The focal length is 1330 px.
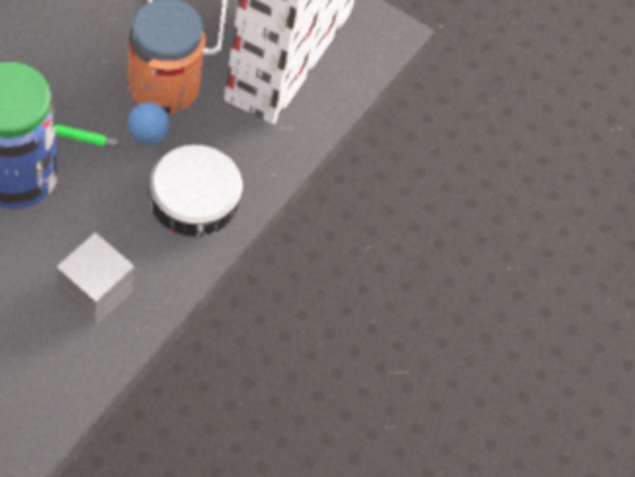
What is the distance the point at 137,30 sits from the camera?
1.23 m

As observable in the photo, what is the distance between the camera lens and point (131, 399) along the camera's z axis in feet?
7.00

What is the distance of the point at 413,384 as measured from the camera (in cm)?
222.5

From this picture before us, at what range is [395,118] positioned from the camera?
8.160 feet

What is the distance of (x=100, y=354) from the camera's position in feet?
3.83

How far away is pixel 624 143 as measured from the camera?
2.53m

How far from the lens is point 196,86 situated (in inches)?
51.02
